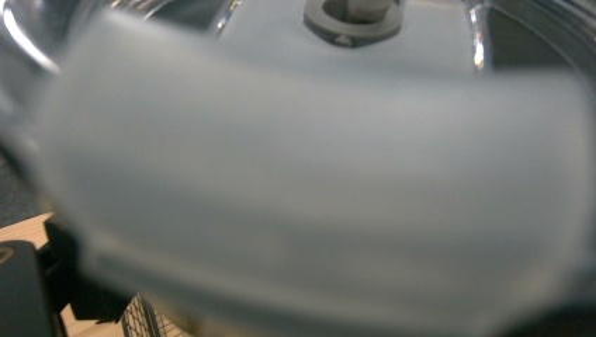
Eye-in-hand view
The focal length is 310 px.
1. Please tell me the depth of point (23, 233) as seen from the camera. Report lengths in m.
0.335 meters
